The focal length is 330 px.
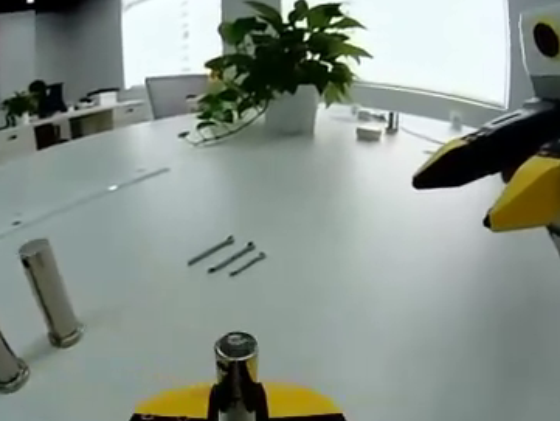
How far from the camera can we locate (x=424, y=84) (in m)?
2.08

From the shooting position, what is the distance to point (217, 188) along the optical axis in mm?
418

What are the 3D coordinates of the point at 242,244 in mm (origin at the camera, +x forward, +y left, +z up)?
(283, 32, -30)

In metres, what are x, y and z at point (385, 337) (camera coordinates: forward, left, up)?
(0.182, -0.066, -0.075)

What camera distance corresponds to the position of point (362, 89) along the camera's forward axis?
2.35m

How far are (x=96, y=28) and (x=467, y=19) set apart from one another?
15.957 feet

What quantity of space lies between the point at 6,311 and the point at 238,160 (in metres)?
0.44

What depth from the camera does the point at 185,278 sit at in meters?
0.23

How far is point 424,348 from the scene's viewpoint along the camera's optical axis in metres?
0.17

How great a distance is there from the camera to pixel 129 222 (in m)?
0.32

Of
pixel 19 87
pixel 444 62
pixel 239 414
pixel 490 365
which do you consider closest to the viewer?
pixel 239 414

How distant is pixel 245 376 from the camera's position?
9.6 cm

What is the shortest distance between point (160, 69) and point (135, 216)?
3.85m

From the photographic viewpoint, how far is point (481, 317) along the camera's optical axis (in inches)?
7.72

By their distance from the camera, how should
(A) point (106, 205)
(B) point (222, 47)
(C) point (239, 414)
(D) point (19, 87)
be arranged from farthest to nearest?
(D) point (19, 87)
(B) point (222, 47)
(A) point (106, 205)
(C) point (239, 414)

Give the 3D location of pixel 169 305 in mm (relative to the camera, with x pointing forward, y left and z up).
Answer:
(201, 72, -62)

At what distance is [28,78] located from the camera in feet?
12.67

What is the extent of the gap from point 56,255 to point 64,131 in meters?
4.19

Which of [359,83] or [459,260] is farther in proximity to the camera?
[359,83]

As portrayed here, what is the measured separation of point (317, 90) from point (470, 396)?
67.5 centimetres

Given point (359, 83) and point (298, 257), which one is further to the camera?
point (359, 83)

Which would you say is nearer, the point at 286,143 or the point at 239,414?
the point at 239,414

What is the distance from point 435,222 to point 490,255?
0.08m
